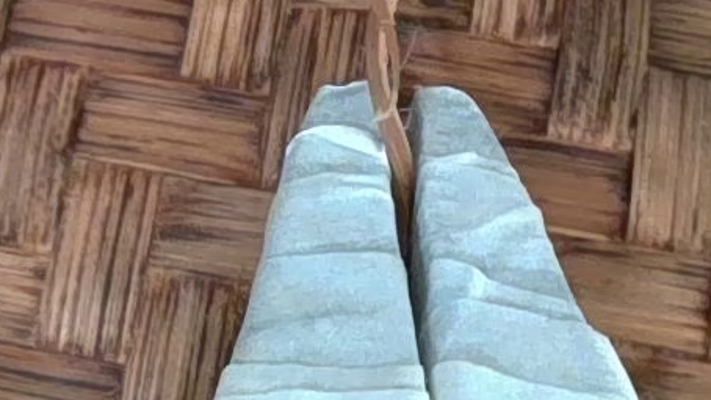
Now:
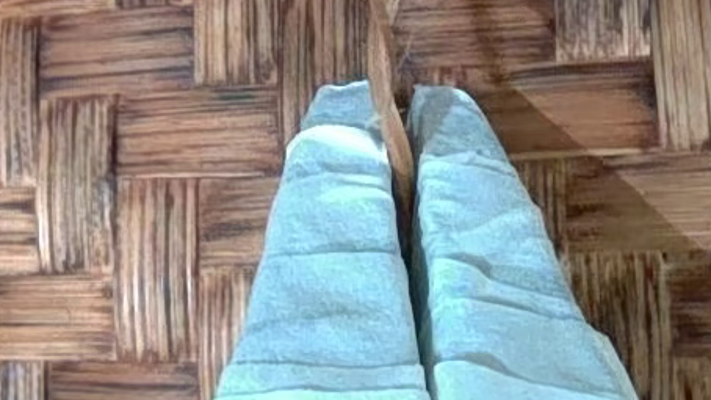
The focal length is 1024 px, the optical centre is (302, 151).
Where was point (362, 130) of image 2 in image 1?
moved
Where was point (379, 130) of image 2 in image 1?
moved
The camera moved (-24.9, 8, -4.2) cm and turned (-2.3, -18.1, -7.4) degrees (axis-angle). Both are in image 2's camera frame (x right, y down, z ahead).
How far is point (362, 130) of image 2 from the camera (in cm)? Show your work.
In image 1: it moved, so can't triangulate
Depth ≈ 13.4 cm
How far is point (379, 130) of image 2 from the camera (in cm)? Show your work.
In image 1: it moved, so can't triangulate
Depth ≈ 13.5 cm
